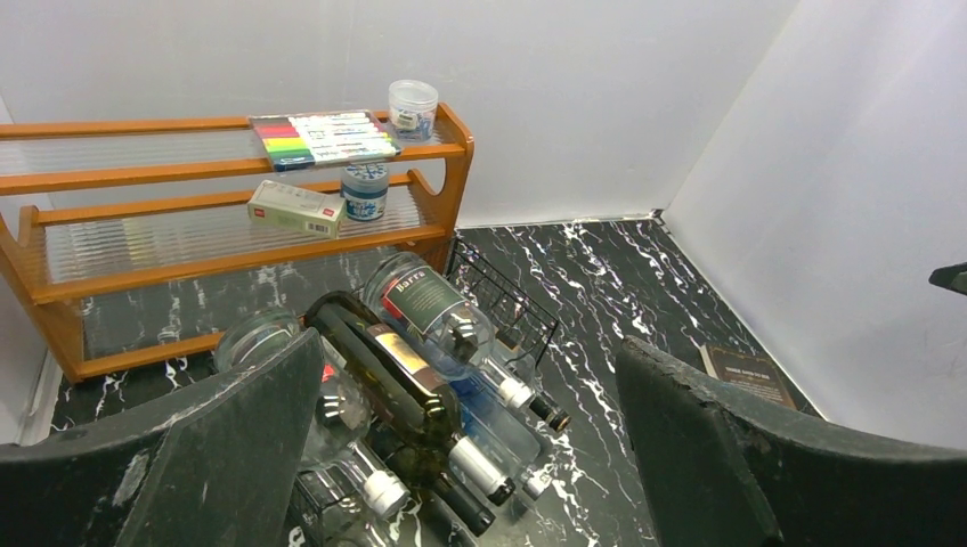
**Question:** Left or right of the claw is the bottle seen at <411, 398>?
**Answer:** Left.

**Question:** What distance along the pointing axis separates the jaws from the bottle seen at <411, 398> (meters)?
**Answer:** 0.142 m.

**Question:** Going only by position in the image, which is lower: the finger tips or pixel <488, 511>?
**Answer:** Pixel <488, 511>.

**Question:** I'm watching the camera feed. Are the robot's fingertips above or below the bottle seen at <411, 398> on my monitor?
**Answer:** Above.

